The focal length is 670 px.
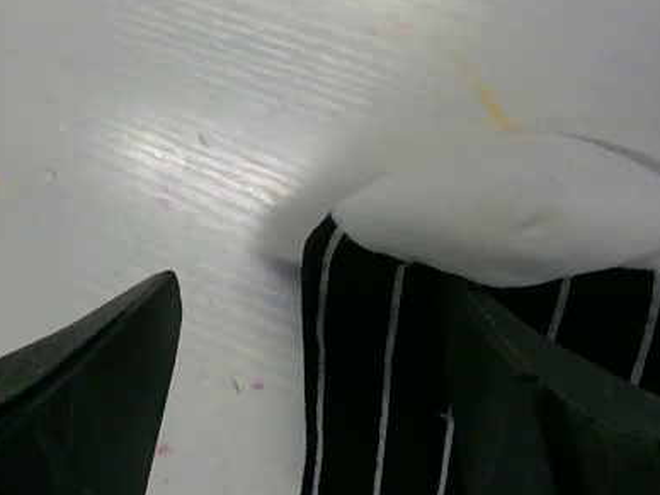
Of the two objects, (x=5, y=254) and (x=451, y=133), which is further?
(x=5, y=254)

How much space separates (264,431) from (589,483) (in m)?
0.133

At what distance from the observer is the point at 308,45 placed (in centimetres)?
15.0

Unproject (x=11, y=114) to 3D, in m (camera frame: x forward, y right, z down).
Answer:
(0.184, -0.089, -0.037)

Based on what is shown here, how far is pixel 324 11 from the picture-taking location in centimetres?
14.6

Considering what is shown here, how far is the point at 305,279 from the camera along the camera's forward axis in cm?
16.5

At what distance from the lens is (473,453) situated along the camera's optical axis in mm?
116

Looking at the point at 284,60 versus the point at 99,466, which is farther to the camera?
the point at 284,60

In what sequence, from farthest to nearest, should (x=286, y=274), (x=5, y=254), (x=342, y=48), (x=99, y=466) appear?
(x=5, y=254) → (x=286, y=274) → (x=342, y=48) → (x=99, y=466)

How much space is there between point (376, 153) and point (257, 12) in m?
0.043

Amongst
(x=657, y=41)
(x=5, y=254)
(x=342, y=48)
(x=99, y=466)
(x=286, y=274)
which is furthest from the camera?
(x=5, y=254)

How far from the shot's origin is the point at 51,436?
0.085 metres

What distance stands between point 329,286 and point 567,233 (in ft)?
0.186

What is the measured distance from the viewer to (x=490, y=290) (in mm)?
153

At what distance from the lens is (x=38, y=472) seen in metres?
0.082

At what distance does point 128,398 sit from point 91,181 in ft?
0.282

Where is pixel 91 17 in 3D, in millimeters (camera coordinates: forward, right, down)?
(166, -61, -58)

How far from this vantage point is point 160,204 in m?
0.176

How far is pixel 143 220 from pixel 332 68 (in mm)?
67

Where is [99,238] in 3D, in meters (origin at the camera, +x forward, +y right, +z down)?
(0.186, -0.064, -0.003)

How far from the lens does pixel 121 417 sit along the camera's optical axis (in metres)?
0.111

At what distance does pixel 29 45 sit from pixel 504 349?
14.7cm
